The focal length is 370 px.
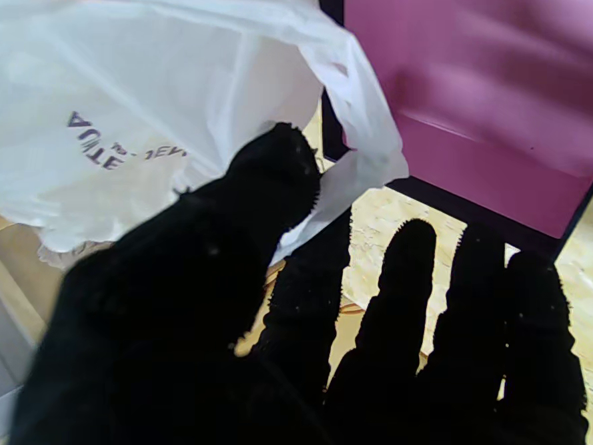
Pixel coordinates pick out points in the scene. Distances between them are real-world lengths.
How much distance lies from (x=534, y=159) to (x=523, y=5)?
0.079 m

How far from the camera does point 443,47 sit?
0.651 feet

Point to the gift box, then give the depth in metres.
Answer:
(503, 90), 0.186 metres

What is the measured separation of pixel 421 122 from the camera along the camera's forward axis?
232 millimetres

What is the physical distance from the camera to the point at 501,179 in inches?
7.56

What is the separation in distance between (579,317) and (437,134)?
0.506 ft

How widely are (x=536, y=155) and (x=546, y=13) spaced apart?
0.071 metres

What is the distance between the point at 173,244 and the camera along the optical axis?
0.216 feet

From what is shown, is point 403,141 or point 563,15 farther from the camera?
point 403,141

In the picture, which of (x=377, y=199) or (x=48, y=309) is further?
(x=48, y=309)

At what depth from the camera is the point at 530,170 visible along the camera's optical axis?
195mm

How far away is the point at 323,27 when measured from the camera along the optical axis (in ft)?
0.294

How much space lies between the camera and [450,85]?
20.7 centimetres

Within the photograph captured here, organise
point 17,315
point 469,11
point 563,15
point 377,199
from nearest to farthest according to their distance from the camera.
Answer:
point 563,15, point 469,11, point 377,199, point 17,315

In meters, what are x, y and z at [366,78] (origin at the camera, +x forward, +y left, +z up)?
(0.095, -0.019, 0.038)

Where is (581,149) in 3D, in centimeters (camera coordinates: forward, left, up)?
(17.2, -14.8, 3.8)

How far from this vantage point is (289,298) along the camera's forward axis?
123 mm

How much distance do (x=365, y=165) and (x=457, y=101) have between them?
0.453 ft
